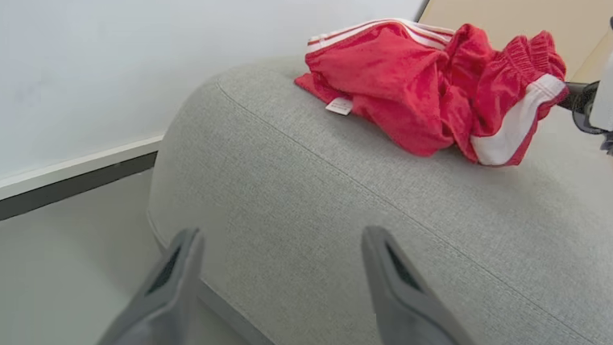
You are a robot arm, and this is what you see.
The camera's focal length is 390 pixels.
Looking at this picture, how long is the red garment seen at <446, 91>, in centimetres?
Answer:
24.7 centimetres.
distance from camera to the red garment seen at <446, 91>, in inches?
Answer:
14.4 inches.
